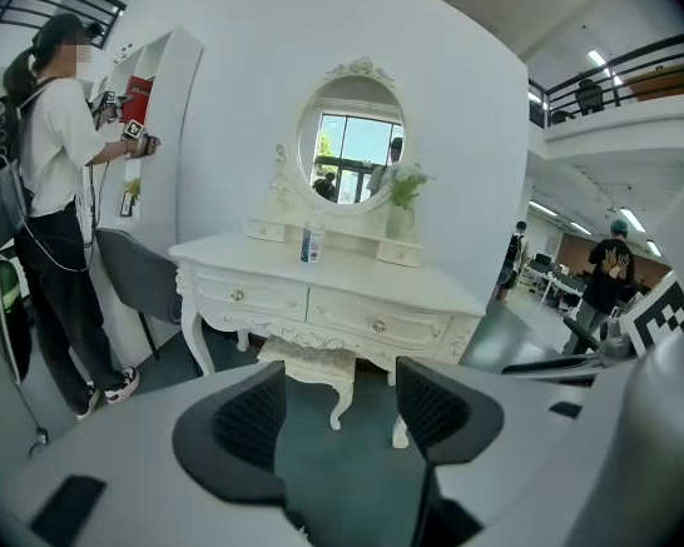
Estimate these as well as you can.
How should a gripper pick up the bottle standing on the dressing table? Upright, with a gentle grip
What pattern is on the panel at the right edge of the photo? It has a black and white pattern of squares, like a printed marker.
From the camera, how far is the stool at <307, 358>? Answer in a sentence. The distance between the camera and the stool at <307, 358> comes out to 0.637 metres.
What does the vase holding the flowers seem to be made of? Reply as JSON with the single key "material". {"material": "glass"}
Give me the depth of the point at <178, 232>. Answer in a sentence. The distance between the lens and the point at <178, 232> is 0.924 metres.
